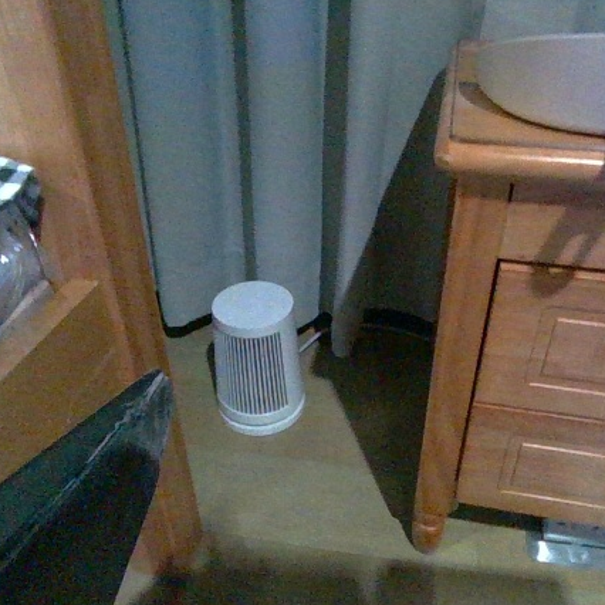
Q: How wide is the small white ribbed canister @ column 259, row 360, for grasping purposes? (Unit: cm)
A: About 11.9 centimeters
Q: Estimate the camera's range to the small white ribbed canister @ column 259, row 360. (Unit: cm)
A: About 77.4 centimeters
